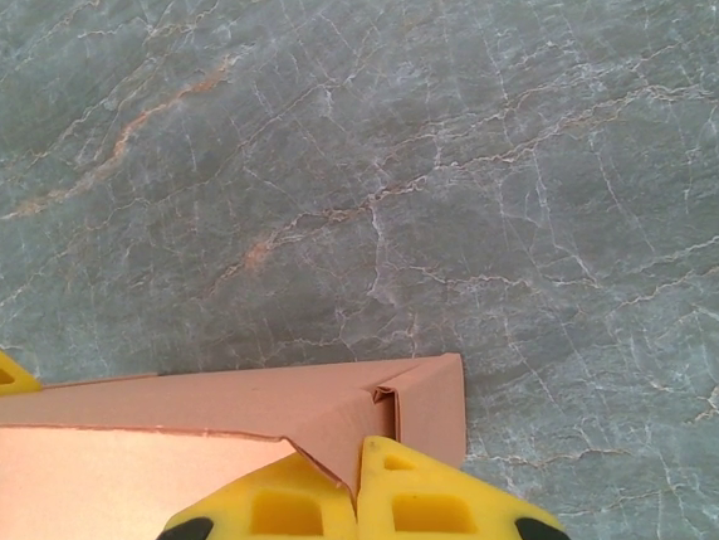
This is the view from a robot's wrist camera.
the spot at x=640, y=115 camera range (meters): 0.187
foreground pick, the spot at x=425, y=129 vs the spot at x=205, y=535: spot at x=205, y=535
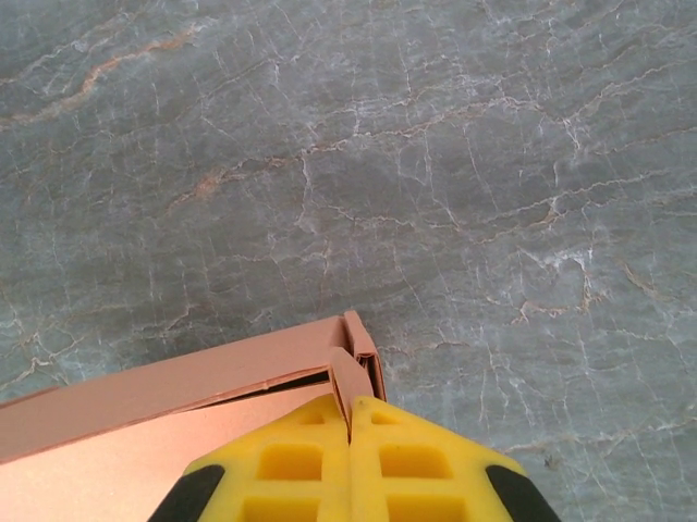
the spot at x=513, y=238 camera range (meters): 0.225
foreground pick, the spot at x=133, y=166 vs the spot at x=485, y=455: spot at x=485, y=455
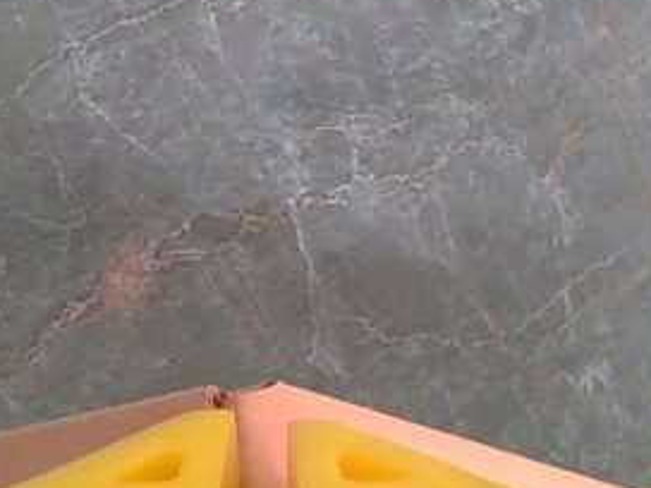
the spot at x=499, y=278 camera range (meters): 0.332
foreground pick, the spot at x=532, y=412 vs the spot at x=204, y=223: spot at x=204, y=223
